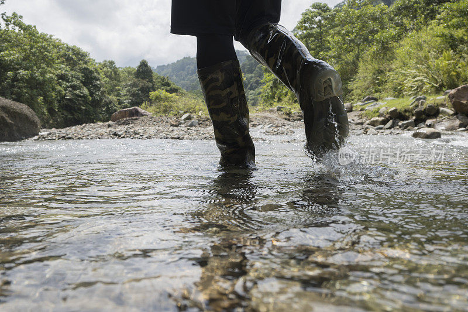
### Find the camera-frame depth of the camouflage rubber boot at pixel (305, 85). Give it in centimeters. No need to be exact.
100

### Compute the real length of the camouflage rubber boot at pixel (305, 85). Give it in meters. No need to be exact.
0.39

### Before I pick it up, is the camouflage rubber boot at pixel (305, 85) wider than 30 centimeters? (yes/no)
No.

